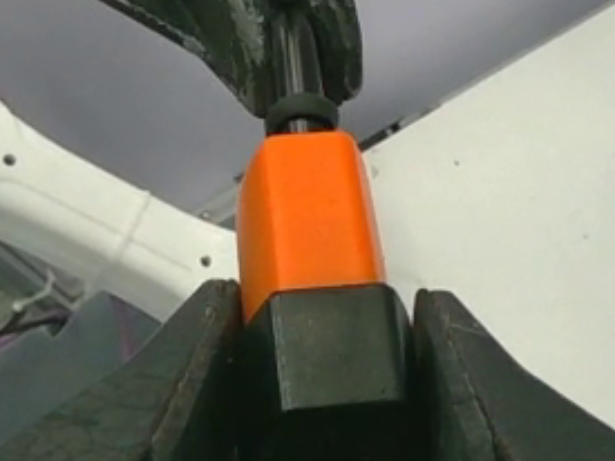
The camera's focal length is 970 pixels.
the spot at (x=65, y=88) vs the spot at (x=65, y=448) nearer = spot at (x=65, y=448)
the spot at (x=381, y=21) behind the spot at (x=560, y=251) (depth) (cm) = 13.9
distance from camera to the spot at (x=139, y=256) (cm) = 54.3
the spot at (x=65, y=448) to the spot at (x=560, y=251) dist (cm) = 61.6
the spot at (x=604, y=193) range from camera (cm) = 67.8
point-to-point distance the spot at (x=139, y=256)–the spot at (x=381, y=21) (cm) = 36.0
